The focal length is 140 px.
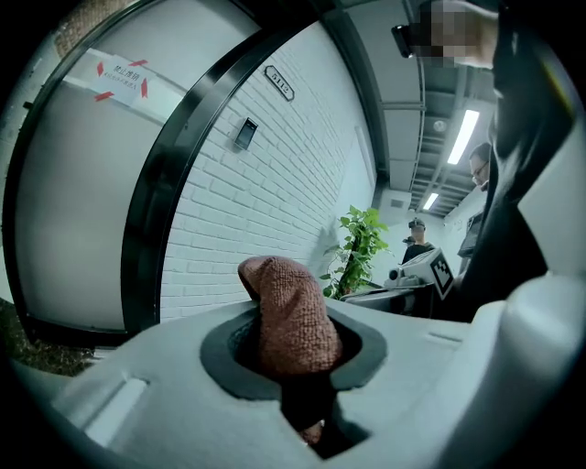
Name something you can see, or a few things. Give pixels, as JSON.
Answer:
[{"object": "corridor", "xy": [417, 239]}]

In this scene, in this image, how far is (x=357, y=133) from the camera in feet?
5.260

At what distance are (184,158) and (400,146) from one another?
9.624 feet

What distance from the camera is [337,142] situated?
48.89 inches

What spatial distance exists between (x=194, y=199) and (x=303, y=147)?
0.784 metres

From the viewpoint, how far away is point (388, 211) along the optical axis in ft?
11.430

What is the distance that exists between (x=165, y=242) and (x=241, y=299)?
55.8 centimetres

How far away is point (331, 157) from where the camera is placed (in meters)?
1.217

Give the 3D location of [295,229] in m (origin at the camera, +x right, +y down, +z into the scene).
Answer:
(0.017, -0.020, 1.037)

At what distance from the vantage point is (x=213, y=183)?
52.5 centimetres

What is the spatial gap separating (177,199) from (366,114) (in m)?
2.900

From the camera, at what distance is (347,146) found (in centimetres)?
144.7

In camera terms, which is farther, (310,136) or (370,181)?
(370,181)

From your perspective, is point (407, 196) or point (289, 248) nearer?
point (289, 248)

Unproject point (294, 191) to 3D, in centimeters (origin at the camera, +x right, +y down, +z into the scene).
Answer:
(0.9, -27.9, 93.5)

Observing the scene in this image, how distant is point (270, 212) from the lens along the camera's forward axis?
2.678 ft

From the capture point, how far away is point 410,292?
0.145 m
